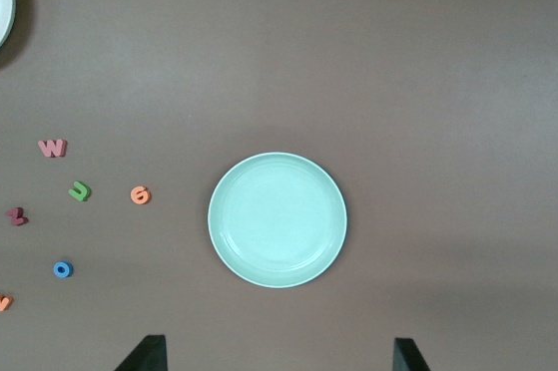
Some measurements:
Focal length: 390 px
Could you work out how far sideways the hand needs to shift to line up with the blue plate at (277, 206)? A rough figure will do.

Left: 3 centimetres.

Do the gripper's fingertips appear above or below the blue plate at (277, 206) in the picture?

Below.

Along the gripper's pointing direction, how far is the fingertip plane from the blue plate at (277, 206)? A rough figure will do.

41 centimetres.

